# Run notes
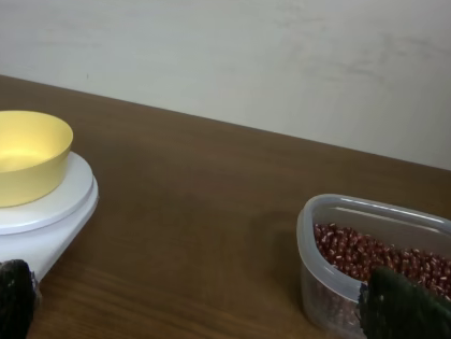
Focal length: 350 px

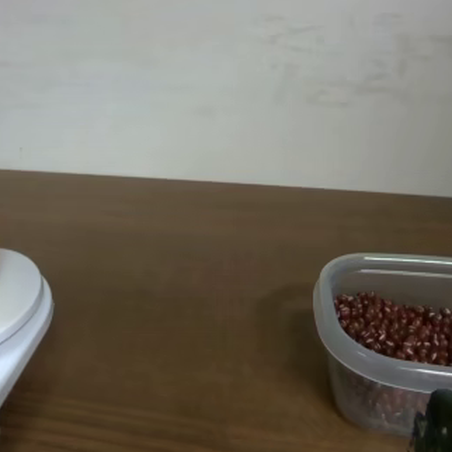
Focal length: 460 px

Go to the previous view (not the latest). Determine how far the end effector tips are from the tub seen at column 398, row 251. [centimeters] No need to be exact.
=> 29 cm
